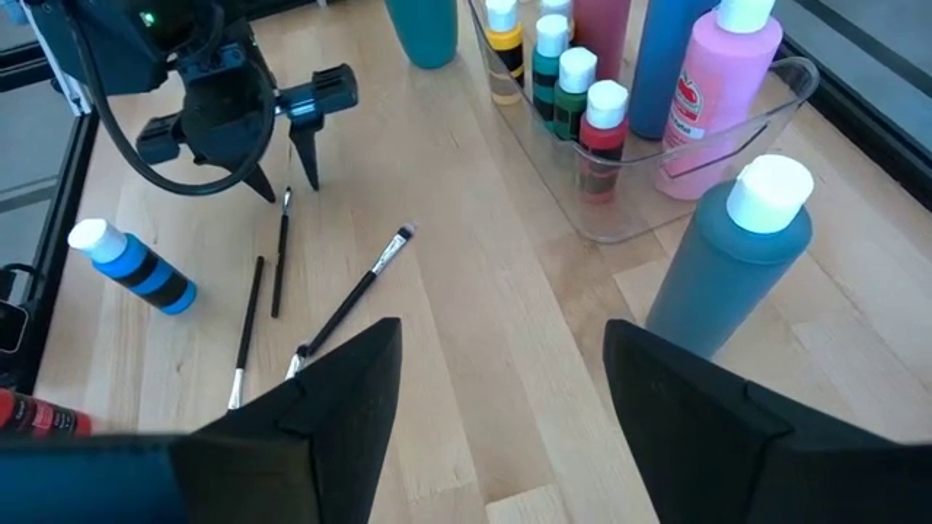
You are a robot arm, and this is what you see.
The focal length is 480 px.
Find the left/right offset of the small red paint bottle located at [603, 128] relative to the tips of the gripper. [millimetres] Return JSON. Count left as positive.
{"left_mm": -88}
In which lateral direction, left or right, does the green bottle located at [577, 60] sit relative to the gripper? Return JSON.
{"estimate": "right"}
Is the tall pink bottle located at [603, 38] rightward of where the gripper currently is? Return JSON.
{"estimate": true}
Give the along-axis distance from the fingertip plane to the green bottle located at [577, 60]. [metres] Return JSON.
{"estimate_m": 0.280}
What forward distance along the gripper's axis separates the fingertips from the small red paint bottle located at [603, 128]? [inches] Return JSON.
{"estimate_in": 9.9}
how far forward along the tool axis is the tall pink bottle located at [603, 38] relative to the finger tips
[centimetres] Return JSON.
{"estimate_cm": 36.3}
